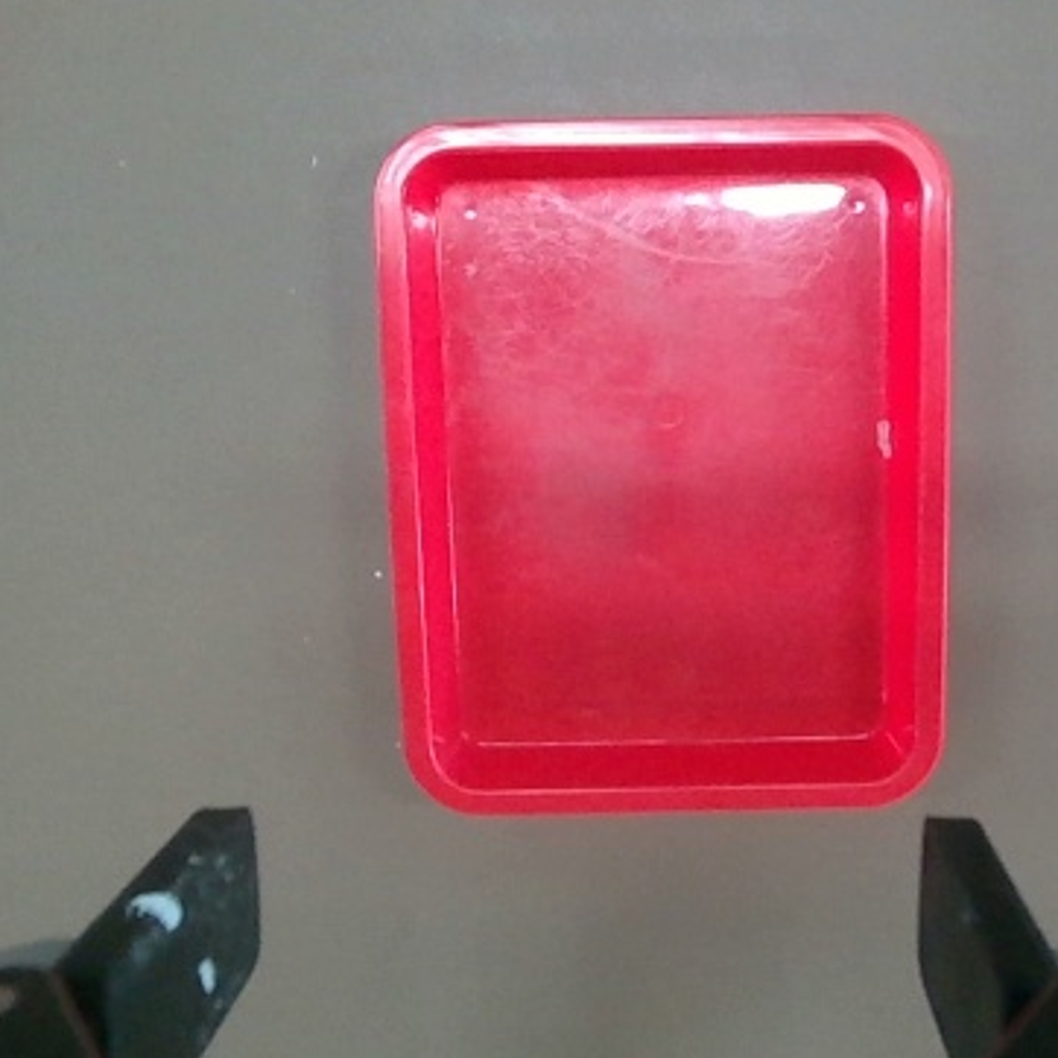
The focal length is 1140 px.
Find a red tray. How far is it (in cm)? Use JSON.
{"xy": [416, 600], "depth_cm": 54.2}
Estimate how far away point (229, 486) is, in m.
0.565
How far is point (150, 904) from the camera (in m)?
0.124
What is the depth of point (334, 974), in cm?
59.9
